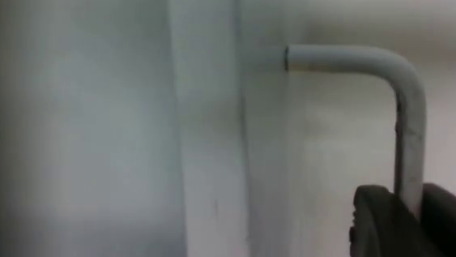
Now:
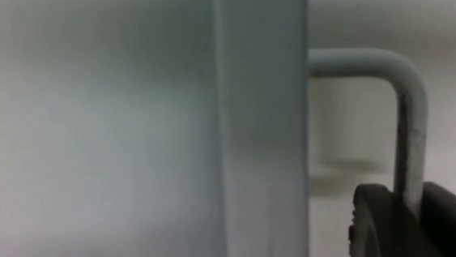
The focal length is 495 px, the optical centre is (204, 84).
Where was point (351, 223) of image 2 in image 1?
on the gripper
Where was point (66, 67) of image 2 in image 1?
out of view
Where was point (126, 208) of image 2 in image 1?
out of view
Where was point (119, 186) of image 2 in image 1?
out of view
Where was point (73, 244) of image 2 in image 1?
out of view
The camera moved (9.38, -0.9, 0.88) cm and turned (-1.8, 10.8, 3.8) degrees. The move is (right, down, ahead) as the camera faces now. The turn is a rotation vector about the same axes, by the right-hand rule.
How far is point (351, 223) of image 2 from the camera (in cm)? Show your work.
Same point in image 1: it moves with the camera, so can't triangulate
Depth by eye ≈ 12.7 cm
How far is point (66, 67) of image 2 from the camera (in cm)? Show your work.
Same point in image 1: out of view, so can't triangulate
Depth by eye ≈ 13.1 cm
